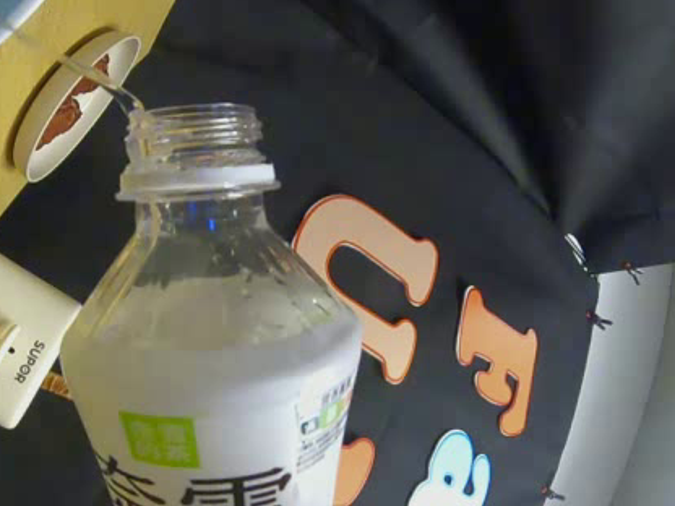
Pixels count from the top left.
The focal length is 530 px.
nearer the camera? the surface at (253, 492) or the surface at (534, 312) The surface at (253, 492).
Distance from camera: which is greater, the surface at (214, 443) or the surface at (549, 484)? The surface at (549, 484).
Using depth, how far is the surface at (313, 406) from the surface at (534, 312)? 129.4 cm.
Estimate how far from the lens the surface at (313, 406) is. 8.6 cm.
